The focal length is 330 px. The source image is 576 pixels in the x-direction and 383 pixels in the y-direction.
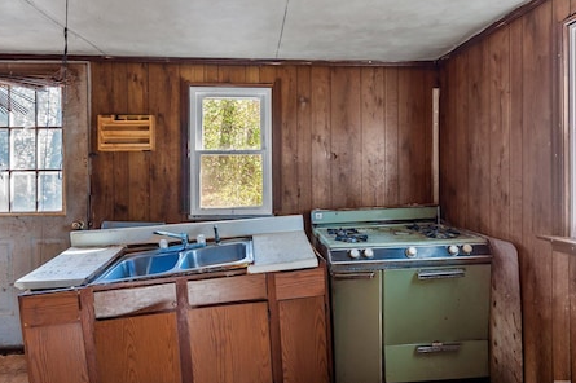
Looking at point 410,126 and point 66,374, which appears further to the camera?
point 410,126

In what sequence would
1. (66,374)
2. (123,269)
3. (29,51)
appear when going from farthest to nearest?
(29,51), (123,269), (66,374)

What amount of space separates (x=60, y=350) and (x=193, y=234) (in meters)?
1.00

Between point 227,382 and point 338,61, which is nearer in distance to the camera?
point 227,382

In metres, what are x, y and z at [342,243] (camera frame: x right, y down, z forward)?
(0.33, 0.32, 2.12)

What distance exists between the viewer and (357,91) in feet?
9.22

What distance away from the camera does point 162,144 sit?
104 inches

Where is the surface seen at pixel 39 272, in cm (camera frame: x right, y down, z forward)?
(-133, 43, 173)

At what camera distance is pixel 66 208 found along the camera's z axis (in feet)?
8.28

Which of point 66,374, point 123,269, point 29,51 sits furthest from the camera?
point 29,51

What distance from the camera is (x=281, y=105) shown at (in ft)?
8.98

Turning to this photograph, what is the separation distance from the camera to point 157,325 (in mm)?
1729

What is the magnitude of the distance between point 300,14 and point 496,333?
2.24m

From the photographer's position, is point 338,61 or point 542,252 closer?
point 542,252

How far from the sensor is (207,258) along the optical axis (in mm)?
2316

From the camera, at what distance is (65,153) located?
2.51 metres

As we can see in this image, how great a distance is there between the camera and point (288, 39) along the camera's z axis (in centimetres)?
229

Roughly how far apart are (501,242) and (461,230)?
1.43ft

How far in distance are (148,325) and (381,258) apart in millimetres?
1353

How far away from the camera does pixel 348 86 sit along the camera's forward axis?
280cm

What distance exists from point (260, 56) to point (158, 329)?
2.05m

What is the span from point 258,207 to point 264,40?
127cm

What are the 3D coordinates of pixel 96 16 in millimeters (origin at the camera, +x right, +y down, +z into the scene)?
(-1127, -1030, 1871)
